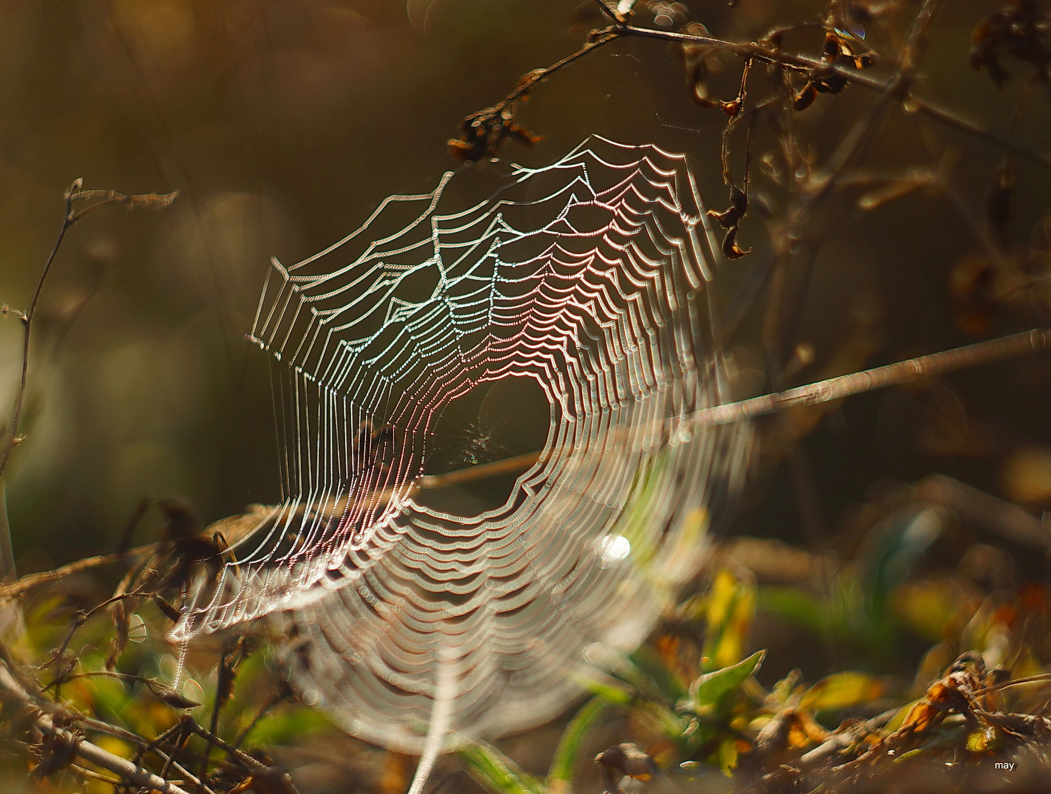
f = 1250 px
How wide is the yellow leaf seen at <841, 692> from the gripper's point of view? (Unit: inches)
The yellow leaf seen at <841, 692>: about 0.3 in.
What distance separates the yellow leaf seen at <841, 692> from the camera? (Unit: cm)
26.5 cm.
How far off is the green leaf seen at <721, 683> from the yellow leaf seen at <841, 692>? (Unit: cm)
2.9 cm or so.
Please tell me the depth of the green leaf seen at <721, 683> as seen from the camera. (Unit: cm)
Estimated at 25.5 cm.
